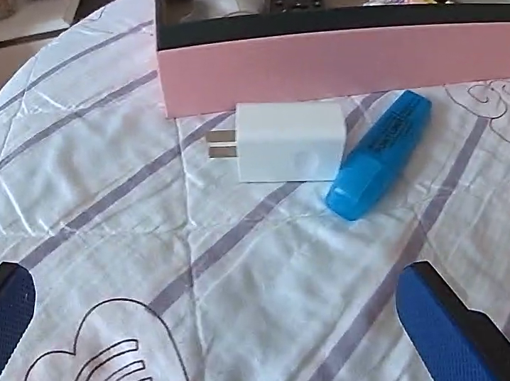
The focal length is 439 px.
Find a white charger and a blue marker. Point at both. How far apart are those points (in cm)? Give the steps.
White charger: pixel (288, 143), depth ≈ 19.0 cm
Blue marker: pixel (379, 154), depth ≈ 20.1 cm
Offset in the image plane ≈ 4.8 cm
Depth offset = 20.1 − 19.0 = 1.1 cm
Straight-line distance = √(offset in the image plane² + depth offset²) = √(4.8² + 1.1²) = 4.9 cm
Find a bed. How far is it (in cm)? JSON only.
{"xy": [152, 240], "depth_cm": 18.8}
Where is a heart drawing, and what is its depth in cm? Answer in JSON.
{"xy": [116, 376], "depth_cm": 14.2}
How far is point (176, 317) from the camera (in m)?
0.159
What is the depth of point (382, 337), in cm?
14.5
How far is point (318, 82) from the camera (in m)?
0.251
